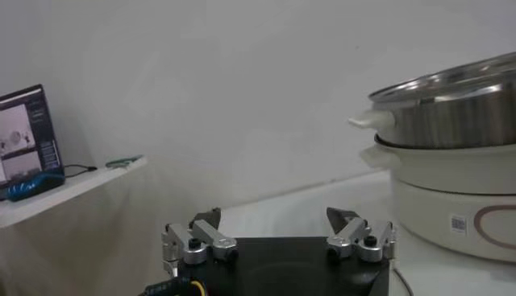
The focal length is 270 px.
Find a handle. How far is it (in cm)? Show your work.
Position in the image: (376, 119)
Edge pixels: (348, 120), (394, 120)
Apparent span = 394 - 348 = 46 px
True span ≈ 6.7 cm
Distance from the camera = focal length · true span / apparent span = 270 · 6.7 / 46 = 39.3 cm
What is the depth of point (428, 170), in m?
0.333
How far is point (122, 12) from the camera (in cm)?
70.2
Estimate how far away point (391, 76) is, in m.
0.653
